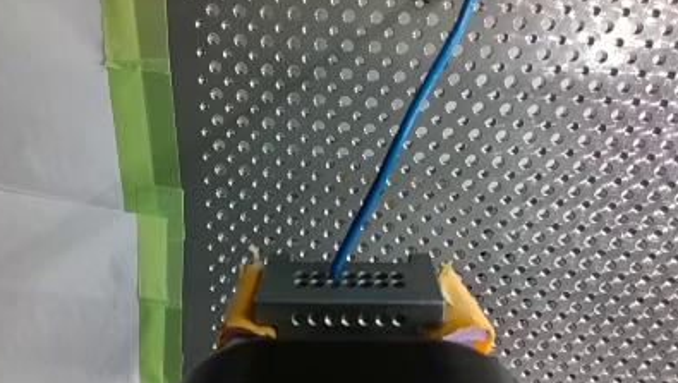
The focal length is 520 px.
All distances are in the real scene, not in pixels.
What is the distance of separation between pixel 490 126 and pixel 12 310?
1.541 ft

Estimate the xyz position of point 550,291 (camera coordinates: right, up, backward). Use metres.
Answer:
(0.176, -0.083, -0.429)

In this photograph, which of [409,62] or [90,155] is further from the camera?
[90,155]

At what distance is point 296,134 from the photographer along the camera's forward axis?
40.7 cm

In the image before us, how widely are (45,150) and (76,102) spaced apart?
0.053 meters

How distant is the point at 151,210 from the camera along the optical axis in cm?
43.8

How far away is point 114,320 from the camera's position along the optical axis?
48.2 cm

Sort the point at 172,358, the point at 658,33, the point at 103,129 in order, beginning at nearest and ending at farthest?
the point at 658,33 → the point at 103,129 → the point at 172,358

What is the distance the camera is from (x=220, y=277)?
0.453 metres

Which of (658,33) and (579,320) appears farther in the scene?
(579,320)

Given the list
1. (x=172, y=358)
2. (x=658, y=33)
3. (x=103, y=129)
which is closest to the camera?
(x=658, y=33)

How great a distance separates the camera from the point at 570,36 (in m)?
0.368

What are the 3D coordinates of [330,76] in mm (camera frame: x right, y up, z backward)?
(-6, 86, -391)

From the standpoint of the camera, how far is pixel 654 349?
0.438m

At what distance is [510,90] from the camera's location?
1.254 feet

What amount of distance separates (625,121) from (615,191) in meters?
0.054

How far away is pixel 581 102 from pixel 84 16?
37.4 cm

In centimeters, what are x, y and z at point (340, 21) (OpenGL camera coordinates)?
(0.1, 12.2, -37.8)

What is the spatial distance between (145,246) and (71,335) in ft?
0.443

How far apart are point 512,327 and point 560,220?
10.3cm

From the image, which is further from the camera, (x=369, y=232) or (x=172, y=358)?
(x=172, y=358)

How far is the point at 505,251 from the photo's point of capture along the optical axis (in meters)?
0.421

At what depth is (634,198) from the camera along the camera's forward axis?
399 mm
